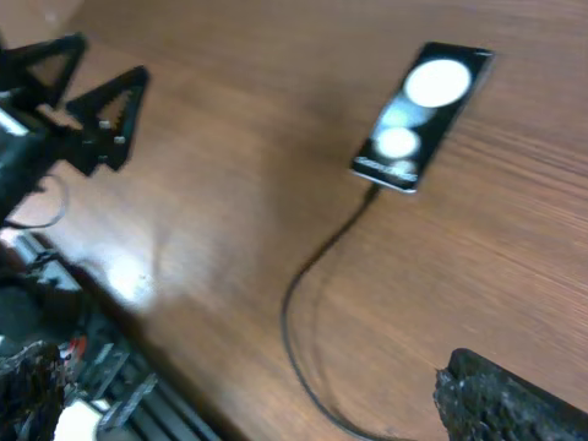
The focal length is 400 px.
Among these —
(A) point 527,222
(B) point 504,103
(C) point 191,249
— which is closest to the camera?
(A) point 527,222

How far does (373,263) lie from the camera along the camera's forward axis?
366mm

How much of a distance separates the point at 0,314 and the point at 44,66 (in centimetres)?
21.7

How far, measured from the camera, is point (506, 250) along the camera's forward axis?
0.335m

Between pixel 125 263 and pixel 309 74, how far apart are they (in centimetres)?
32.3

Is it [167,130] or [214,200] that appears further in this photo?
[167,130]

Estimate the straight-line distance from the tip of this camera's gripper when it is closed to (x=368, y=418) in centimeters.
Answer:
26.4

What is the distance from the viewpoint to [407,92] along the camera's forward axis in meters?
0.424

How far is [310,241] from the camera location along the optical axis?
39.6cm

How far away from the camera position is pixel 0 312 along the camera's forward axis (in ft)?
1.044

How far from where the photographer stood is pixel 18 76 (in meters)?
0.294

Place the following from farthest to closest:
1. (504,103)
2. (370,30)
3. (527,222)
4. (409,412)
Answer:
1. (370,30)
2. (504,103)
3. (527,222)
4. (409,412)

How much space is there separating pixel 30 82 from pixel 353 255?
31.5 centimetres

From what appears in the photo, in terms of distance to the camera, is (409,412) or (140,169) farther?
(140,169)

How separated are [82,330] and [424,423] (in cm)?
33.9

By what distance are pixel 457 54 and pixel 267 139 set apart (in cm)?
21.7

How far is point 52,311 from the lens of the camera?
1.203ft

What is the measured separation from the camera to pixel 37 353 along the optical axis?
80 millimetres

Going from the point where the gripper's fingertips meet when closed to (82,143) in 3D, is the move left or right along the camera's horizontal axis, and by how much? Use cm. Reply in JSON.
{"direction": "left", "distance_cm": 15.9}

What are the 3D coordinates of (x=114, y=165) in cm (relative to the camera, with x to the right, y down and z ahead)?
(-15.1, -4.6, 32.2)

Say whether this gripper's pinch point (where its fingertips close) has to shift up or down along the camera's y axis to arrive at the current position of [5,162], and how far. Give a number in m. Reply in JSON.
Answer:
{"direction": "up", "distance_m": 0.079}

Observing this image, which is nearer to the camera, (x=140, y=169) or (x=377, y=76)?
(x=377, y=76)

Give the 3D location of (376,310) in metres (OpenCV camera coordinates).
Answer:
(0.070, 0.077, 0.349)

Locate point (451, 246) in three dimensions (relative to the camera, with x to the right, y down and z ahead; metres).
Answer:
(0.132, 0.022, 0.350)

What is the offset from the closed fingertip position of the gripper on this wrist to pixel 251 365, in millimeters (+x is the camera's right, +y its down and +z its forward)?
(-31, 100, 272)

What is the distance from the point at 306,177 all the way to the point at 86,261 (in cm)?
30.8

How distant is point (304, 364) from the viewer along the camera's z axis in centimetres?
35.1
